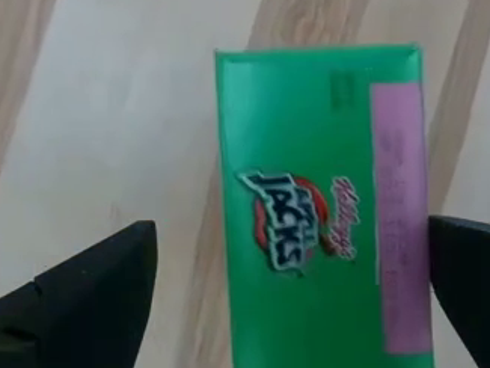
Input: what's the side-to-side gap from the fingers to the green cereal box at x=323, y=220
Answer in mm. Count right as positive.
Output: 5
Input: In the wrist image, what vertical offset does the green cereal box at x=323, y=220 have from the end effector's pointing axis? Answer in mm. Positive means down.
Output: -11
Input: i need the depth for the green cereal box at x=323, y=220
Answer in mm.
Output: 96
